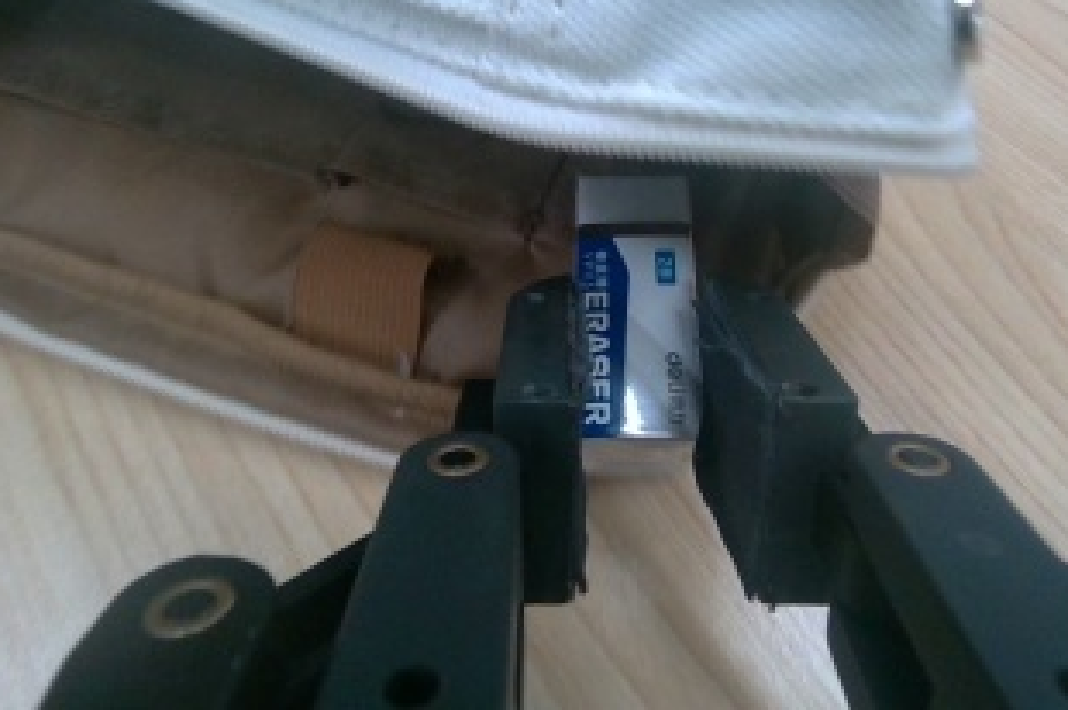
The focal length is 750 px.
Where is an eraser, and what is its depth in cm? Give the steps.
Position in the image: (635, 336)
Endpoints: (632, 178), (643, 447)
Size in the image = √((643 − 632)² + (447 − 178)²) = 269 px
True size ≈ 3.4 cm
Distance from the camera = focal length × true size ÷ size in the image = 750 × 3.4 ÷ 269 = 9.5 cm
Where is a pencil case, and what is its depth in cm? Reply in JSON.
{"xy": [415, 1], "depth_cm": 6.5}
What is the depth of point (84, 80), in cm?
16.3
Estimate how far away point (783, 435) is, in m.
0.072
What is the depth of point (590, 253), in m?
0.094
